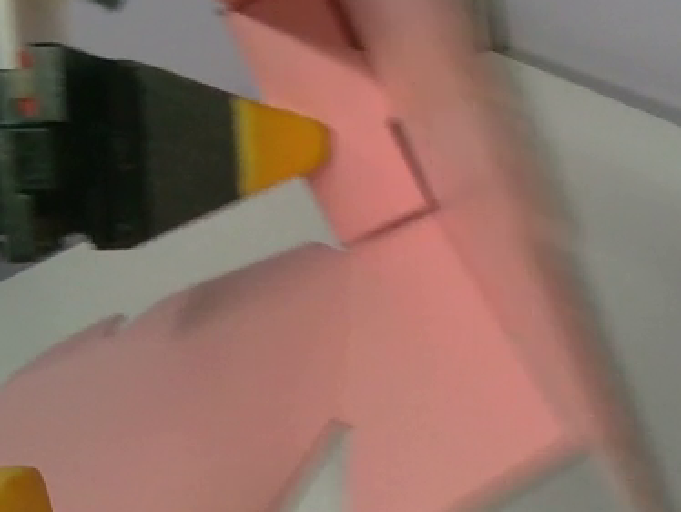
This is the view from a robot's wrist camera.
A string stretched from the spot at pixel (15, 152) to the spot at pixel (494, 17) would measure 770 mm.
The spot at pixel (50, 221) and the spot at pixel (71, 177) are 16 mm apart.
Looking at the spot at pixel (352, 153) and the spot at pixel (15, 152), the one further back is the spot at pixel (352, 153).
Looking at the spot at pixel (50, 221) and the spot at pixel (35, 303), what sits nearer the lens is the spot at pixel (50, 221).
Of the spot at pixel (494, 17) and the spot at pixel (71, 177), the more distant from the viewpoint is the spot at pixel (494, 17).
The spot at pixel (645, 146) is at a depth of 639 mm.
